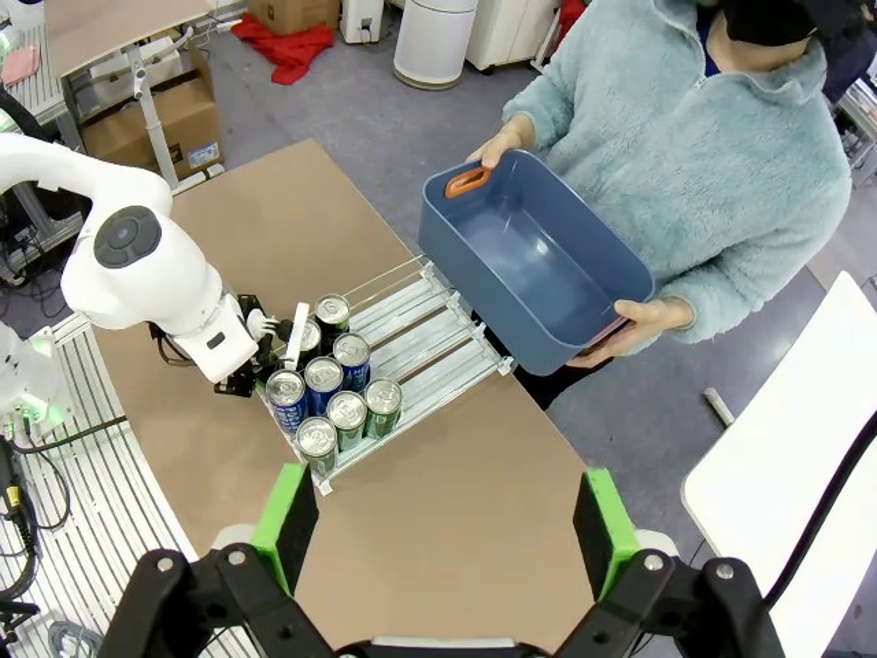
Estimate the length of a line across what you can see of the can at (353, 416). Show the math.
True span ≈ 4.5 cm
Edges: (334, 424), (366, 412)
Apparent span = √((366 - 334)² + (424 - 412)²) = 34 px
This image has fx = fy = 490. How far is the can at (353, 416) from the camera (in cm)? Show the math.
Distance = focal length × true span / apparent span = 490 × 4.5 / 34 = 64.9 cm
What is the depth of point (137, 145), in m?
1.613
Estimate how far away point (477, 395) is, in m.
0.818
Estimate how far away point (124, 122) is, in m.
1.601
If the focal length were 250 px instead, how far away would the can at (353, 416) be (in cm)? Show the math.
Distance = focal length × true span / apparent span = 250 × 4.5 / 34 = 33.1 cm
